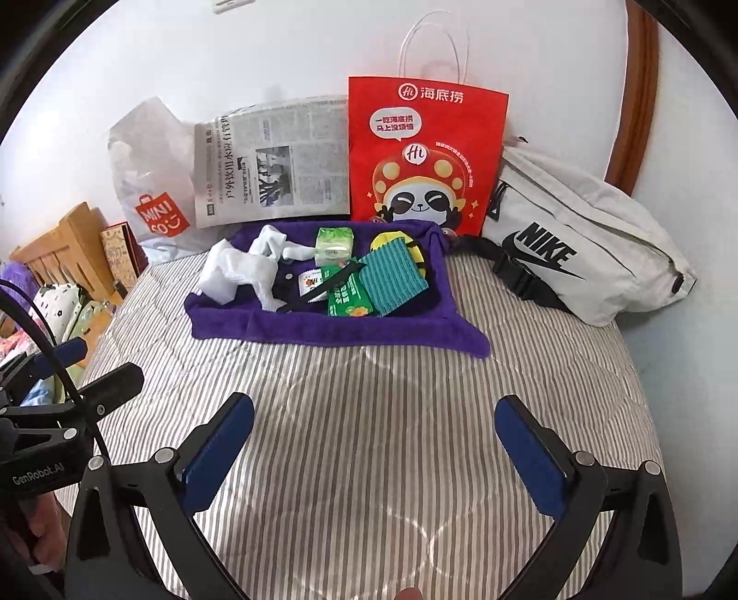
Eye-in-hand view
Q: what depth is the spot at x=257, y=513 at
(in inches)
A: It's about 8.0 inches away.
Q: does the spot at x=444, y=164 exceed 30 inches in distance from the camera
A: no
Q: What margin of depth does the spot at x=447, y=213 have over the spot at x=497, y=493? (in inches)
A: Looks like 8.7 inches.
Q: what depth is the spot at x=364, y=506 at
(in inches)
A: It's roughly 8.4 inches from the lens.
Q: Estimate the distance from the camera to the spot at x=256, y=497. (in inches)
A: Somewhere near 8.4 inches.
